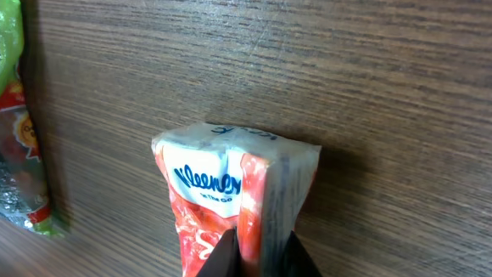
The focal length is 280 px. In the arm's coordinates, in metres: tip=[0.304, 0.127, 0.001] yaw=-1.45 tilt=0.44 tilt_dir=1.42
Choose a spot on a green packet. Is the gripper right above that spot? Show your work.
Green packet: pixel (21, 205)
Going straight down, the gripper lands at: (276, 220)
Gap right in the image ≈ -0.164 m
Gap up in the image ≈ -0.027 m, ignoring height (the point only appears above the landing spot because of the viewpoint)
Image right, in the arm's axes = (cos(yaw), sin(yaw)) = (cos(-1.45), sin(-1.45)) = (0.121, -0.993)
Image up, in the arm's axes = (-sin(yaw), cos(yaw)) = (0.993, 0.121)
Move = gap right × image right + gap up × image up = -0.164 × (0.121, -0.993) + (-0.027) × (0.993, 0.121) = (-0.047, 0.160) m
Goal = tip + move = (0.304, 0.127) + (-0.047, 0.160) = (0.257, 0.287) m
Distance to move = √((-0.047)² + 0.160²) = 0.167 m
Lined up (within 0.02 m)? 0.167 ≥ 0.02, so no
